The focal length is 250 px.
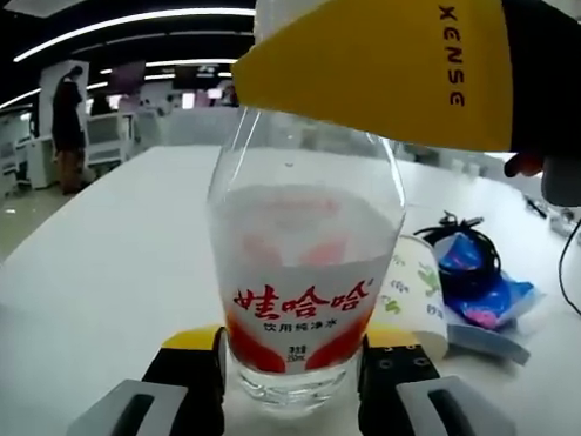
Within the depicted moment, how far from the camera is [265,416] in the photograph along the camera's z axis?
4.09 inches

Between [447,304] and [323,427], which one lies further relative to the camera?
[447,304]

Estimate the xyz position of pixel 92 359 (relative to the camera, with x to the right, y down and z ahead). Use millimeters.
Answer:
(-132, 94, 106)

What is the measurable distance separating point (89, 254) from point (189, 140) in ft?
2.700

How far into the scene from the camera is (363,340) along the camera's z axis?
8.8 cm

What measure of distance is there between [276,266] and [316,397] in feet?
0.254

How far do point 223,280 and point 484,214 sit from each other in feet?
2.241

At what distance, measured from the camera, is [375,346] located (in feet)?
0.267

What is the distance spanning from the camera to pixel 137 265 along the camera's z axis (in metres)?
0.208

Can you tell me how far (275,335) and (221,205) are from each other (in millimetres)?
40

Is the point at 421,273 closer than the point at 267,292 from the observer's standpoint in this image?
No

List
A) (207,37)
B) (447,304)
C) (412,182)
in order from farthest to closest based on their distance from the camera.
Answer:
(207,37), (412,182), (447,304)

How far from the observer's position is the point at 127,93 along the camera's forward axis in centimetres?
250.7

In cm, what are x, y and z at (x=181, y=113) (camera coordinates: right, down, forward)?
(-45.2, -43.9, 90.2)

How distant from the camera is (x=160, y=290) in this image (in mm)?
184

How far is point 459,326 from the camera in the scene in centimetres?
13.3

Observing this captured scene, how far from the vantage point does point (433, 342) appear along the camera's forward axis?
10.6 cm

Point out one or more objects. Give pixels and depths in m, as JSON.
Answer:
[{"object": "white table", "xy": [94, 284], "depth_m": 0.169}, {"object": "red label", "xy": [303, 284], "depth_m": 0.058}]
